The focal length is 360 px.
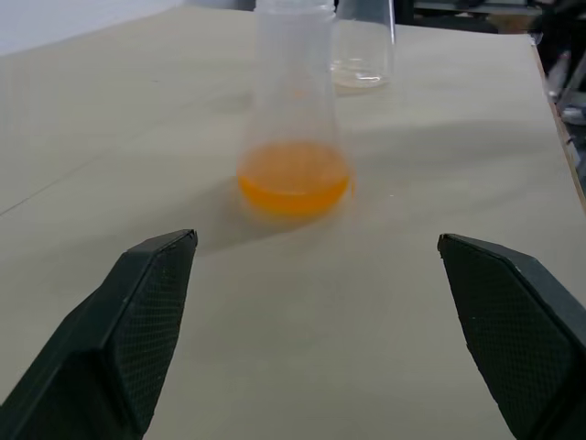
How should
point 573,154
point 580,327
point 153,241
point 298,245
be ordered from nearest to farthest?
point 580,327
point 153,241
point 298,245
point 573,154

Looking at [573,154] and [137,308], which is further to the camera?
[573,154]

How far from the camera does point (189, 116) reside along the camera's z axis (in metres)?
0.370

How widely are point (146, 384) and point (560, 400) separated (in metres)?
0.072

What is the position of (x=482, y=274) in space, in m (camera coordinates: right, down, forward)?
(0.042, 0.012, 0.080)

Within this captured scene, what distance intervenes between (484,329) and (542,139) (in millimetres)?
340

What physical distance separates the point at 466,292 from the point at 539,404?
2.9 centimetres

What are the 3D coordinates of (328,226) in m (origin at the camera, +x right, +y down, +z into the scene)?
(0.023, 0.004, 0.235)

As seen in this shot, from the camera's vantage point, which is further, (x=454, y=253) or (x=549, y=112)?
(x=549, y=112)

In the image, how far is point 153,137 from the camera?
33.5 cm

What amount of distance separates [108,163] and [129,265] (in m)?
0.266

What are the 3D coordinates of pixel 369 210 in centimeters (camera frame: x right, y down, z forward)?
(5.2, -0.7, 24.6)

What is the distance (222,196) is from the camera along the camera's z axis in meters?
0.258

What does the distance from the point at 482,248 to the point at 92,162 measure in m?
0.311

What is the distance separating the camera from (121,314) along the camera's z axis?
61 millimetres

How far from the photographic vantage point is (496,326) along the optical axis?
0.242ft

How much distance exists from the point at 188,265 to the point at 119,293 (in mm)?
29

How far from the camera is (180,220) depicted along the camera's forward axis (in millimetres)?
242

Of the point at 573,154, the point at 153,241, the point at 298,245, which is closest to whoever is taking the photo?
the point at 153,241

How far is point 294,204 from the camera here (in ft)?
0.789

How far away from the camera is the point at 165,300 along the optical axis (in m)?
0.075

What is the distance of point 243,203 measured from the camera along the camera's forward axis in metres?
0.251
